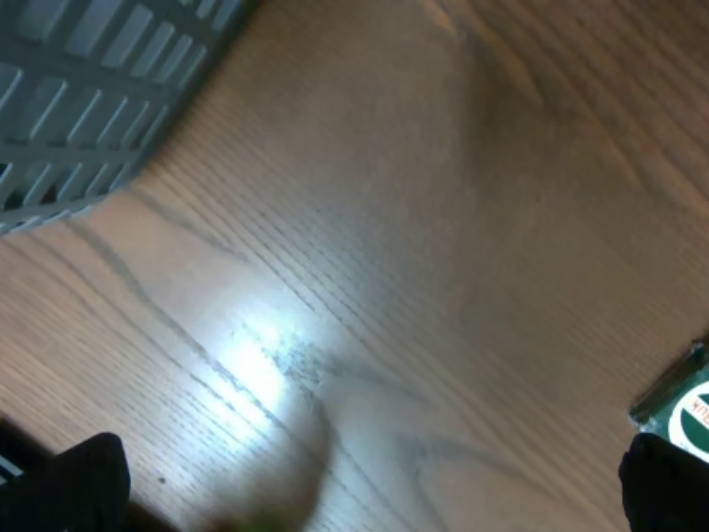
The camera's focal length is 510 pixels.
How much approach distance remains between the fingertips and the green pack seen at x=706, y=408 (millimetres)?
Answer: 159 mm
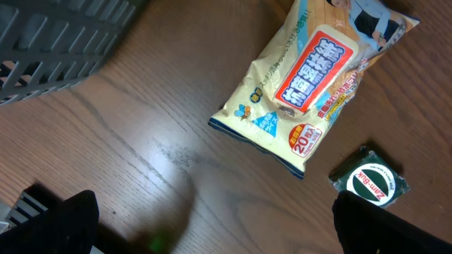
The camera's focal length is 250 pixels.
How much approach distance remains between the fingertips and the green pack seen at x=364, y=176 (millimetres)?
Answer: 162 mm
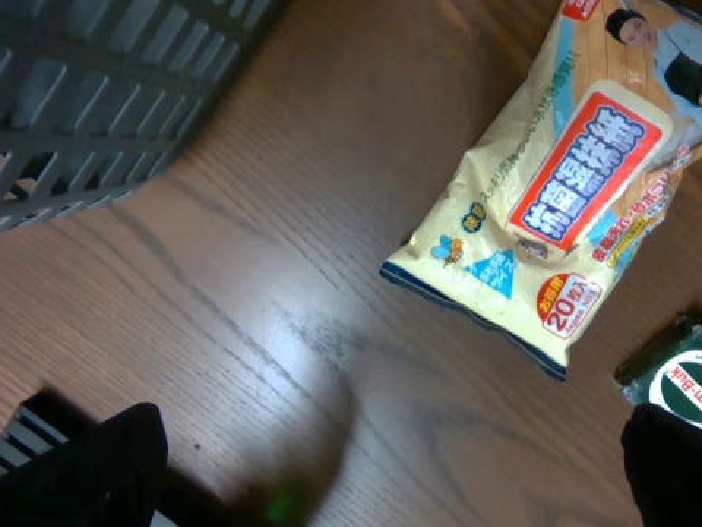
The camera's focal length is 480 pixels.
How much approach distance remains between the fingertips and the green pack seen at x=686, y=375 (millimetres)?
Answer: 162 mm
